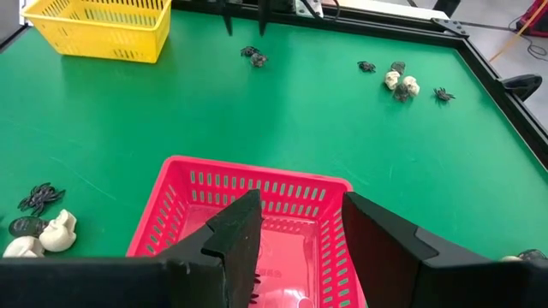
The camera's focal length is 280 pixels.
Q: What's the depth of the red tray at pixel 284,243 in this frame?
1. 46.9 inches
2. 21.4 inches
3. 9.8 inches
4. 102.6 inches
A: 3
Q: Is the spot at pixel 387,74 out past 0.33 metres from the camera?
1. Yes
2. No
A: 1
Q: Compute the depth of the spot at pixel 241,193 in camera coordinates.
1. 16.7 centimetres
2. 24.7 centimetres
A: 2
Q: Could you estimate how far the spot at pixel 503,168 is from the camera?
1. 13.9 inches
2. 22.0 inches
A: 1
